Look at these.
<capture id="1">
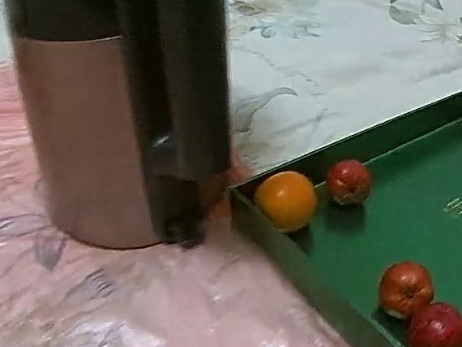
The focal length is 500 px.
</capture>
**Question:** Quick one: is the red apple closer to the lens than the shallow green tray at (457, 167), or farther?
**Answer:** closer

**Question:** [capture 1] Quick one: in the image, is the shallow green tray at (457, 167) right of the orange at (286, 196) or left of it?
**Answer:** right

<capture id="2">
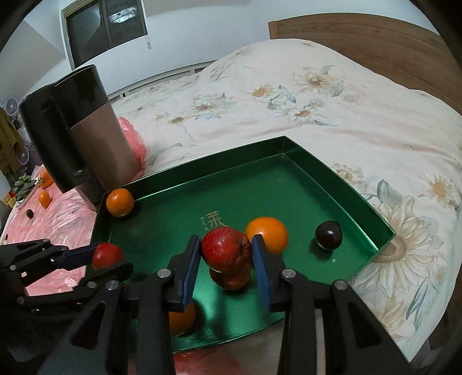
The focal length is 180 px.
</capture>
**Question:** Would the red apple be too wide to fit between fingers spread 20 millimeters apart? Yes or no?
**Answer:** Yes.

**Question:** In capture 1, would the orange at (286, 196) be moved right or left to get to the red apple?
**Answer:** right

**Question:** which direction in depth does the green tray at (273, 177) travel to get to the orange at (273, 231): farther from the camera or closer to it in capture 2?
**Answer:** closer

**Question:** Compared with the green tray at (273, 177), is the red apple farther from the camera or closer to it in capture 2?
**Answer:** closer

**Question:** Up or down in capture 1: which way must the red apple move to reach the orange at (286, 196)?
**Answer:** up

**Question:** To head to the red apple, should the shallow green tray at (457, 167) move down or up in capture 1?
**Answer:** down

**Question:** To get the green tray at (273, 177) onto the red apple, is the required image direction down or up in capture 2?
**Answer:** down

